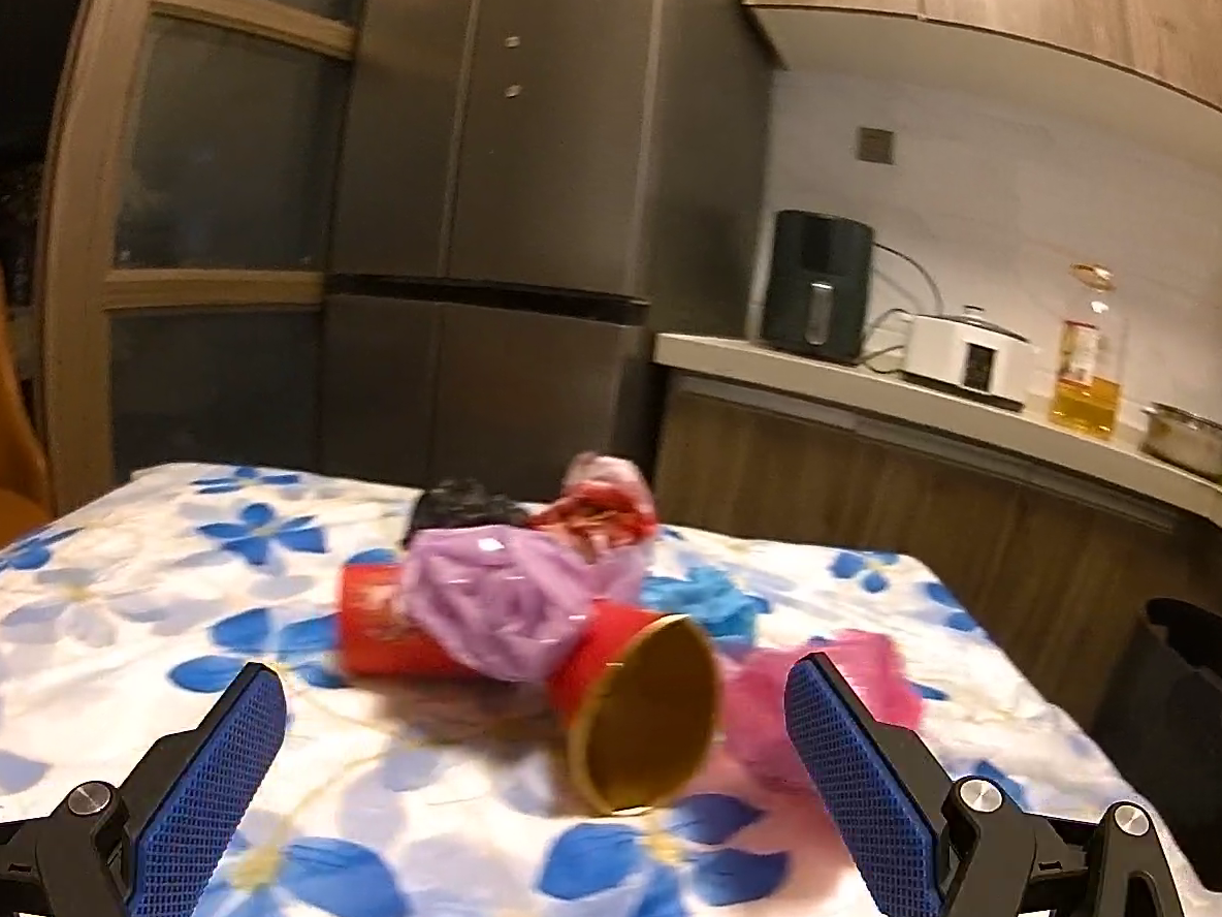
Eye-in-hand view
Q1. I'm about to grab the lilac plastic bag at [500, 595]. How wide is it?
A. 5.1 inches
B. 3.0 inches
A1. B

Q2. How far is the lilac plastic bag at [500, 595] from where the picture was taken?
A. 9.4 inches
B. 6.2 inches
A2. A

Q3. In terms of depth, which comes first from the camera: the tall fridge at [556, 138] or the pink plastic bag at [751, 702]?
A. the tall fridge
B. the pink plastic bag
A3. B

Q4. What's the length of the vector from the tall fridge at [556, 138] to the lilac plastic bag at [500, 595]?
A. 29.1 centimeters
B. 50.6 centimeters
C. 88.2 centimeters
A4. C

